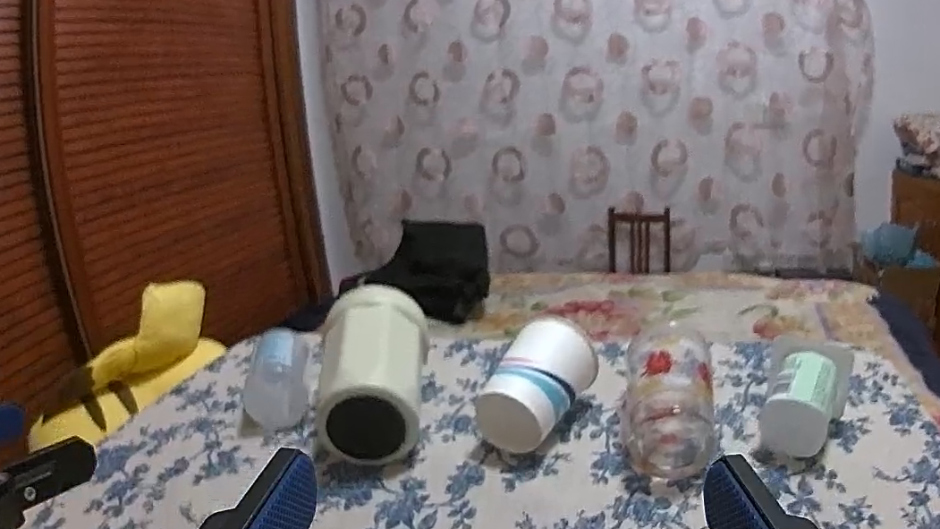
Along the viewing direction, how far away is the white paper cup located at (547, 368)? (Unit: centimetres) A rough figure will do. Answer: 36 cm.
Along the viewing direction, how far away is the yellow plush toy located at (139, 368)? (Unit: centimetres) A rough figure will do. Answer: 68 cm.
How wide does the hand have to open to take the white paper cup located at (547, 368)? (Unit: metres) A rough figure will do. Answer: 0.06 m.
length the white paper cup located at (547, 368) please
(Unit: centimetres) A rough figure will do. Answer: 10 cm.
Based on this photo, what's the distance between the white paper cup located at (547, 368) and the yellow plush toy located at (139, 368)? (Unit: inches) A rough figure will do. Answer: 26 in.
